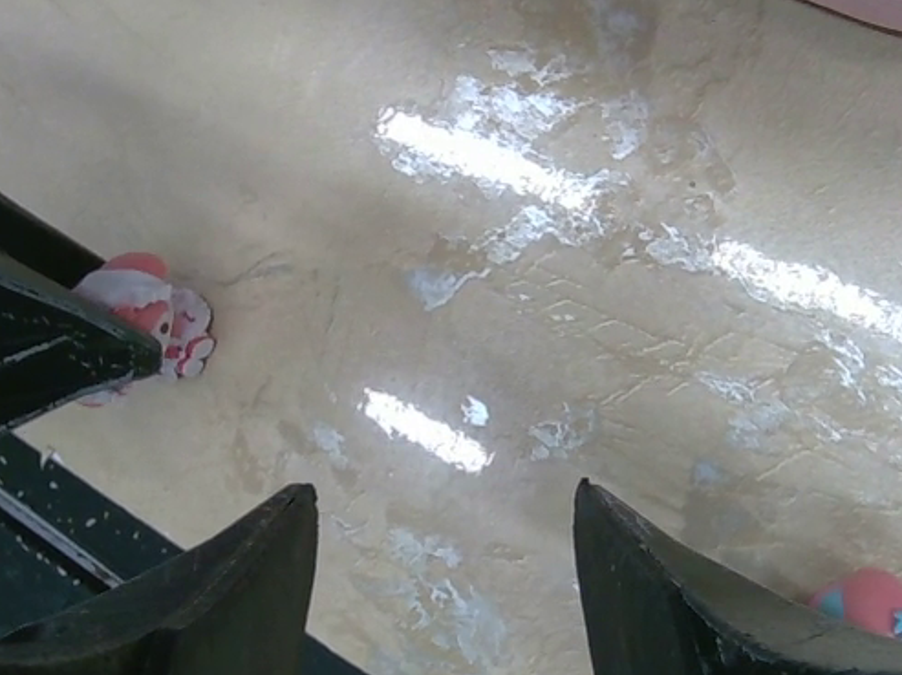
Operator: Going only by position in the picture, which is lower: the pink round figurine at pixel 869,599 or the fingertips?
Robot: the pink round figurine at pixel 869,599
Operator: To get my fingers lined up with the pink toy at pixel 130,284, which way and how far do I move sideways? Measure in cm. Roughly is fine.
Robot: left by 11 cm
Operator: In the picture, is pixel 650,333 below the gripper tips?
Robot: no
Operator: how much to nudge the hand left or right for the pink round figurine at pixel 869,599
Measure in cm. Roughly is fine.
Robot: right by 10 cm
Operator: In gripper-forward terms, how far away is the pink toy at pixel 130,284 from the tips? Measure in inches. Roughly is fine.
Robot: 4 in
